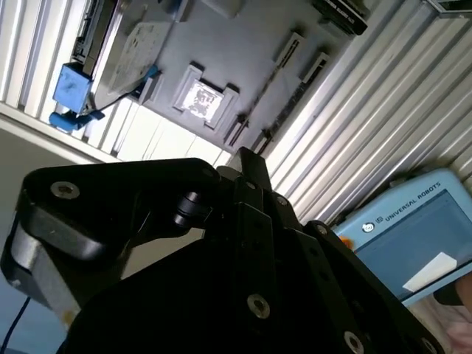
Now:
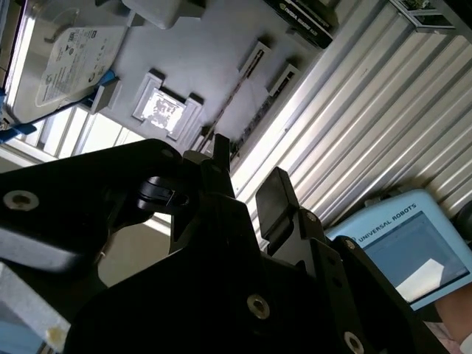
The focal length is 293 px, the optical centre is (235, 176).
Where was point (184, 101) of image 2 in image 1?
[221, 91]
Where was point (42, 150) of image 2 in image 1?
[86, 142]
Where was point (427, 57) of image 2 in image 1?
[450, 41]
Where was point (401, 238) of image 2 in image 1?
[426, 216]
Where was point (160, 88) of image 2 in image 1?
[200, 79]
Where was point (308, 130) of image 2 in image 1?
[337, 115]
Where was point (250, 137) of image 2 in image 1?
[283, 123]
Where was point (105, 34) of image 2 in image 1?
[158, 29]
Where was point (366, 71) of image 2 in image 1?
[391, 58]
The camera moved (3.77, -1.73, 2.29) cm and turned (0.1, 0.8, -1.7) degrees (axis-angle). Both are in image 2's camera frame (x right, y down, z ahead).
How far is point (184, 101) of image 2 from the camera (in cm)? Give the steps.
Same point in image 1: (221, 91)
Lens distortion: small
Corrected for the turn = (221, 91) rotated by (-0.1, -0.8, 1.7) degrees = (219, 91)
Parallax in x = 219 - 184 = 35 px
Pixels from centre = 219 - 235 = -16 px
Depth = (focal length * move right - pixels from centre * move ahead) / parallax = (293 * 3.77 - (-16) * 2.29) / 35 = (1104.61 - (-36.64)) / 35 = 1141.25 / 35 = 32.6 cm
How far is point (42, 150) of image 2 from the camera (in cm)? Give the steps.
Same point in image 1: (86, 142)
Lens distortion: small
Corrected for the turn = (86, 142) rotated by (-0.1, -0.8, 1.7) degrees = (82, 138)
Parallax in x = 82 - 42 = 40 px
Pixels from centre = 82 - 235 = -153 px
Depth = (focal length * move right - pixels from centre * move ahead) / parallax = (293 * 3.77 - (-153) * 2.29) / 40 = (1104.61 - (-350.37)) / 40 = 1454.98 / 40 = 36.4 cm
